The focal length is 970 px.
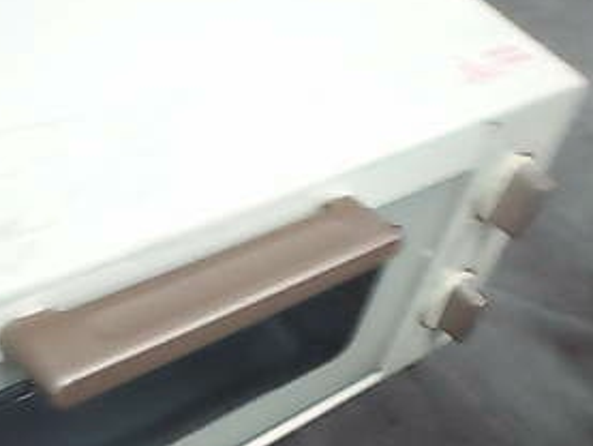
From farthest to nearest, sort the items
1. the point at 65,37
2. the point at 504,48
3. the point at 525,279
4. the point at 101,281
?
1. the point at 525,279
2. the point at 504,48
3. the point at 65,37
4. the point at 101,281

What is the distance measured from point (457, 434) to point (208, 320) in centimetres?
28.7

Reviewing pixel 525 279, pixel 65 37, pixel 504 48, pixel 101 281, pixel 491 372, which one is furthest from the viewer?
pixel 525 279

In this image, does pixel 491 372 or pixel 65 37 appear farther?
pixel 491 372

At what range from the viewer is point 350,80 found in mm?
380

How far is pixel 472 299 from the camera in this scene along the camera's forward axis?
0.482 metres

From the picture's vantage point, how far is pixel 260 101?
354 millimetres

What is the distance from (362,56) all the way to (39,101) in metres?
0.134

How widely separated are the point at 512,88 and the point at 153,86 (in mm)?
153

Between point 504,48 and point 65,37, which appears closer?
point 65,37

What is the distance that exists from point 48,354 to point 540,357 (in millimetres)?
402

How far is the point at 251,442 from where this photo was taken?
0.466 meters

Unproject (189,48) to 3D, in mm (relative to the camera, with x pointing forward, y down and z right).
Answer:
(368, -64, -39)

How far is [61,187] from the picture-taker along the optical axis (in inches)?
11.59

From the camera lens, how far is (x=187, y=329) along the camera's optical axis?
0.923ft

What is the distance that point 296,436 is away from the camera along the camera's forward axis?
50.5 cm

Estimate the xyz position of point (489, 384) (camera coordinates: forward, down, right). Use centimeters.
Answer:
(56.7, 9.6, 11.5)

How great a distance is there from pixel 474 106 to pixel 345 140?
6.8cm

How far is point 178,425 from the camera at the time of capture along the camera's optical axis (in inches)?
16.04

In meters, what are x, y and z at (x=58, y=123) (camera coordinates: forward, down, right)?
(0.317, -0.031, -0.075)

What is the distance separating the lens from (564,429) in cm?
55.3

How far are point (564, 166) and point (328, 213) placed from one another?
1.574 ft

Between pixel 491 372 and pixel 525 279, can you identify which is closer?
pixel 491 372
